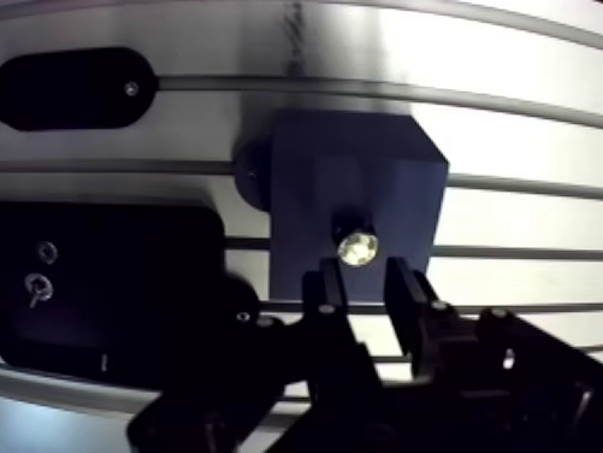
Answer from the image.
Input: Tell me: the spot at x=264, y=113 or the slotted table located at x=568, y=229, which is nearer the camera? Reply in plain English.
Output: Comparing the spot at x=264, y=113 and the slotted table located at x=568, y=229, the smaller distance from the camera belongs to the spot at x=264, y=113.
Input: what depth is the spot at x=455, y=281 at
In millimeters, please. Reply in plain English.
Output: The z-distance from the camera to the spot at x=455, y=281 is 302 mm.
Input: Of the two, the spot at x=244, y=247 and the dark blue block located at x=358, y=181, which is closest to the camera? Reply in plain English.
Output: Depth-wise, of the spot at x=244, y=247 and the dark blue block located at x=358, y=181, the nearer is the dark blue block located at x=358, y=181.
Input: Estimate how far from the lens the spot at x=167, y=147 is. In millimeters, please. Reply in plain English.
Output: The image puts the spot at x=167, y=147 at a depth of 253 mm.
Input: What depth does the camera see the spot at x=436, y=95 at in millimeters? Reply in plain English.
Output: The camera is separated from the spot at x=436, y=95 by 244 mm.
Input: The spot at x=195, y=205: less than 200 mm from camera?
Output: no
Input: What distance is the spot at x=449, y=235 from the camera at in millimeters? Reply in plain English.
Output: From where the picture was taken, the spot at x=449, y=235 is about 285 mm away.
Input: what's the real distance the dark blue block located at x=358, y=181 to the slotted table located at x=568, y=229
In millimeters, please. Reply in plain English.
Output: Going straight from the dark blue block located at x=358, y=181 to the slotted table located at x=568, y=229 covers 190 mm.
